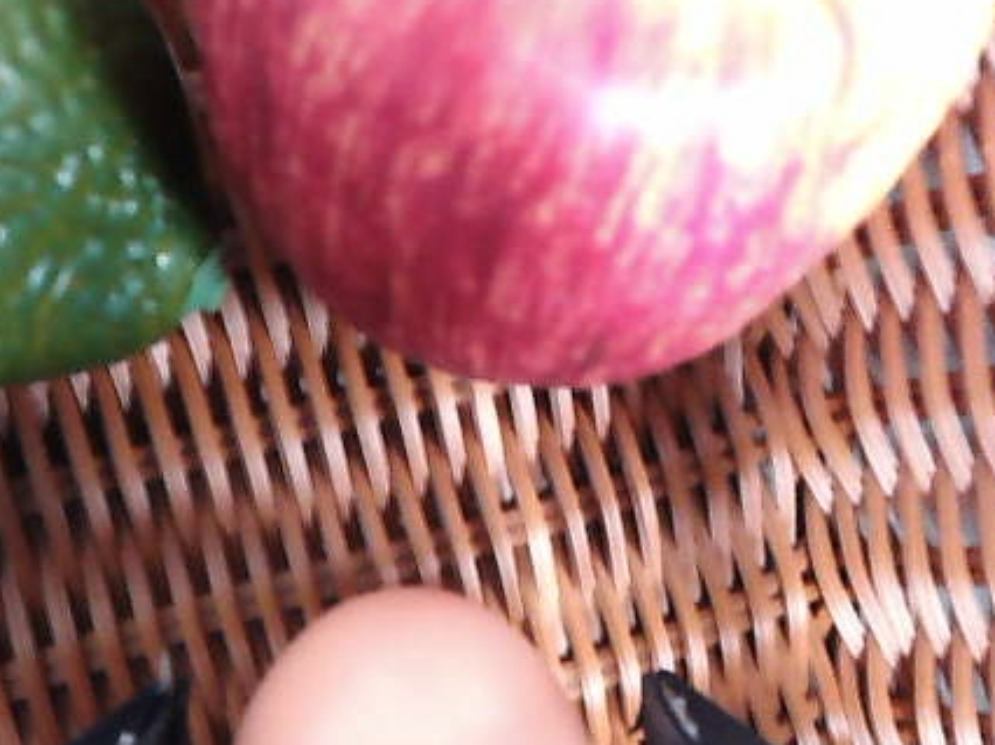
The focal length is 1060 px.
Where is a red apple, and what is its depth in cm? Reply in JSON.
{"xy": [547, 131], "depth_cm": 7.4}
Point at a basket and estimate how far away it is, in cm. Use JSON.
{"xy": [865, 521], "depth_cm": 14.4}
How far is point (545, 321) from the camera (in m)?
0.09
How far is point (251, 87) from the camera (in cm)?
8.5
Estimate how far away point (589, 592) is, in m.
0.15
